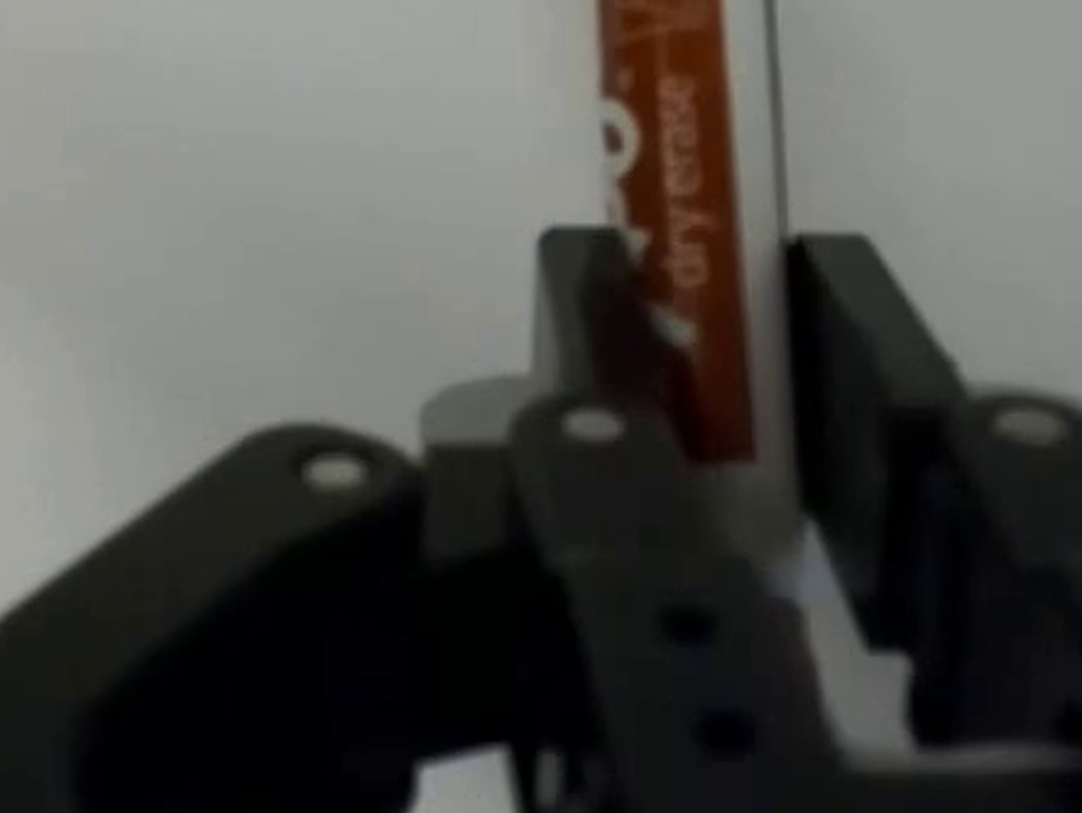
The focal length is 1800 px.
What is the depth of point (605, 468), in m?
0.123
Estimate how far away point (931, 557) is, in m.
0.123
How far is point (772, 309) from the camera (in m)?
0.161
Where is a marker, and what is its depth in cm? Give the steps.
Position in the image: (723, 167)
Edge pixels: (600, 120), (778, 110)
Size in pixels = √((778 − 600)² + (120 − 110)²) = 178 px
Actual size ≈ 1.7 cm
Distance = focal length × actual size / size in pixels = 1800 × 1.7 / 178 = 17.2 cm
